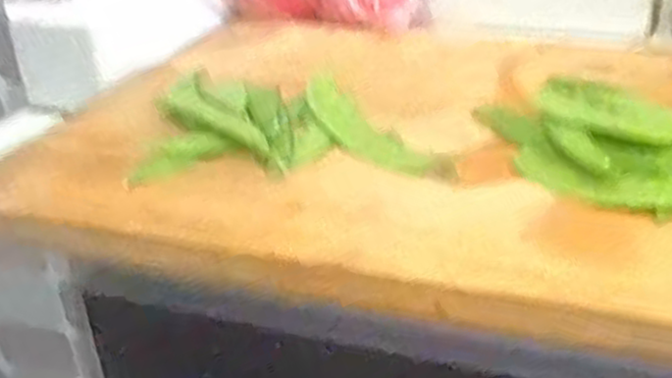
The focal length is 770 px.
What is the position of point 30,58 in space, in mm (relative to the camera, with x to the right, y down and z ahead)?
(-180, -78, 469)

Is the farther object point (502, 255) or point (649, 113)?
point (649, 113)

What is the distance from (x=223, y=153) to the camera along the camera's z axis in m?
0.364

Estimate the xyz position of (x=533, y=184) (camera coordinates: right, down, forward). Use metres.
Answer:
(0.085, -0.002, 0.325)

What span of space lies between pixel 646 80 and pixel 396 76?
0.467ft

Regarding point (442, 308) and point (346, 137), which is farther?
point (346, 137)

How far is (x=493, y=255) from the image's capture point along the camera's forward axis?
0.286 m

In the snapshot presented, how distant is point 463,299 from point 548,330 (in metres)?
0.031

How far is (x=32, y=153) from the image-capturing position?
0.392m

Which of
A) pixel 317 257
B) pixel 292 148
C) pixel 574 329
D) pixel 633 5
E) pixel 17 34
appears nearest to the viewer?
pixel 574 329

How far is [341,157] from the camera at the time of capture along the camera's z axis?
14.11 inches

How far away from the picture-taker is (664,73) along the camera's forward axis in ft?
1.399

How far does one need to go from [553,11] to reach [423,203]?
11.61 inches

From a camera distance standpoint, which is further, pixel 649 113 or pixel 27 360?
pixel 27 360

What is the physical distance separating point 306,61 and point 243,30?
0.281 ft

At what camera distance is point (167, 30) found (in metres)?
0.516

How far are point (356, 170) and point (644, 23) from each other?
0.289 m

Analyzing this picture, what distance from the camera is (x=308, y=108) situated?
39.0 cm

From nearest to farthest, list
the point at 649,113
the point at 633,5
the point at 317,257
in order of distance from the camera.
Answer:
the point at 317,257 → the point at 649,113 → the point at 633,5

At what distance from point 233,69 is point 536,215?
0.230m

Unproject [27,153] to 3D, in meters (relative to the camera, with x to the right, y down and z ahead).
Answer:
(-0.152, -0.018, 0.394)

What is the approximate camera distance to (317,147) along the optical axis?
1.203 ft

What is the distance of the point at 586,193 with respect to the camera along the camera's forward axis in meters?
0.314
